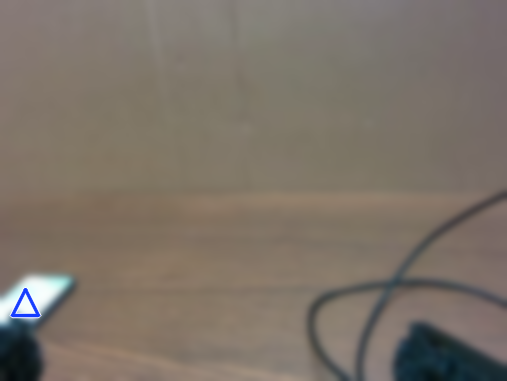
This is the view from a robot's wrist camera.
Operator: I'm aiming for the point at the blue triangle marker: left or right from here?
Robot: left
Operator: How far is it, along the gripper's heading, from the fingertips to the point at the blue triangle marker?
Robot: around 0.264 m
